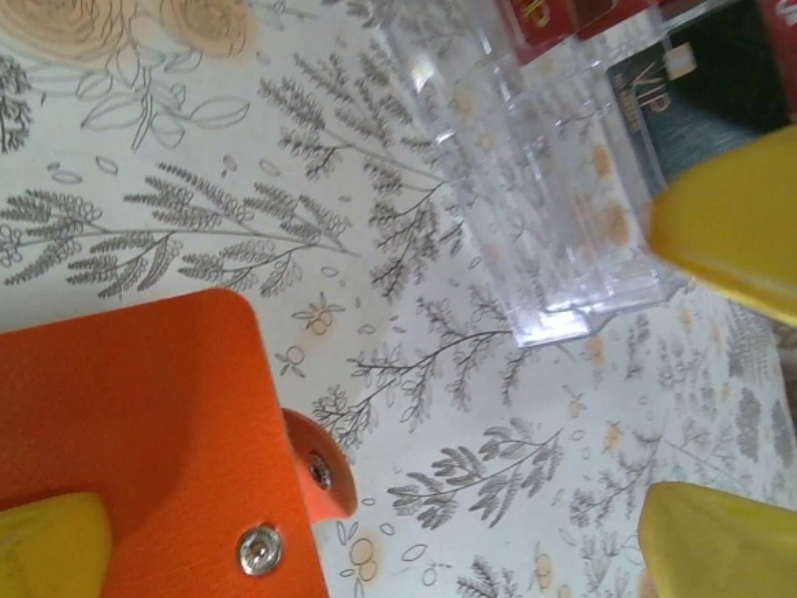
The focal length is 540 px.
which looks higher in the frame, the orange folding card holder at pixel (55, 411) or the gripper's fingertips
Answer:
The orange folding card holder at pixel (55, 411) is higher in the frame.
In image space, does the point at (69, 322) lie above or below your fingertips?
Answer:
The point at (69, 322) appears above the fingertips in the photo.
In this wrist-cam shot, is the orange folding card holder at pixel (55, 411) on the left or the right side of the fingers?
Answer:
I'd say left.
